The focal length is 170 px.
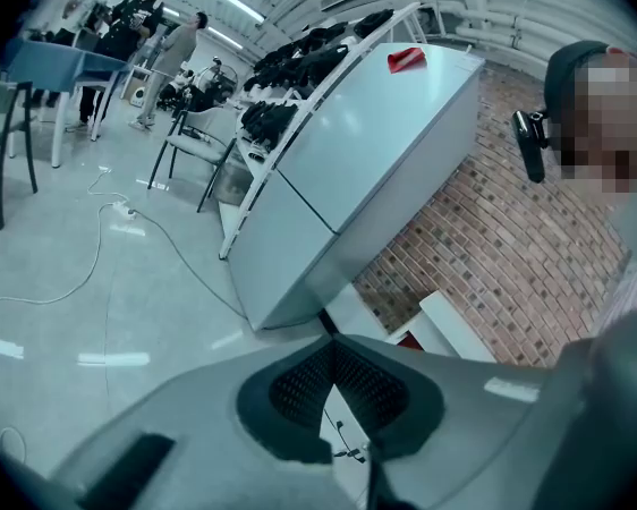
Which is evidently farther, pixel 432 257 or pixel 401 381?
pixel 432 257

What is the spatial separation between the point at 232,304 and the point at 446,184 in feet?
4.61

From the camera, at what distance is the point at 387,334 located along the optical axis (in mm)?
939

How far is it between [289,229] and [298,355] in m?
0.62

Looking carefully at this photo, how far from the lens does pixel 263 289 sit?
759 mm

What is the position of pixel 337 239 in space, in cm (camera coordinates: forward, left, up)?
(58.1, -6.4, 5.3)

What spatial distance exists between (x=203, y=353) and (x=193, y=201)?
123.1cm

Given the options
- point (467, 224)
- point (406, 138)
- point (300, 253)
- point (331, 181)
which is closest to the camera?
point (406, 138)

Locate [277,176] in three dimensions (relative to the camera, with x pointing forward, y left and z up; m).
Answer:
(0.767, 0.201, 0.378)

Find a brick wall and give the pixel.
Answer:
[493,251]

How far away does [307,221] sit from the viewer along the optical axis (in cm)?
61.2

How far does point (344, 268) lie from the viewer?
0.82 m

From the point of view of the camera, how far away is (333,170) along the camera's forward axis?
1.834ft

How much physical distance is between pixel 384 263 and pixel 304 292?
55.5 centimetres

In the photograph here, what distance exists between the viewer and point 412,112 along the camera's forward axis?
391mm

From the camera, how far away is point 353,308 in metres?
1.09

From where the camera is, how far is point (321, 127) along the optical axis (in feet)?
2.04

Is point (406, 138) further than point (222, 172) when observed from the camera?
No
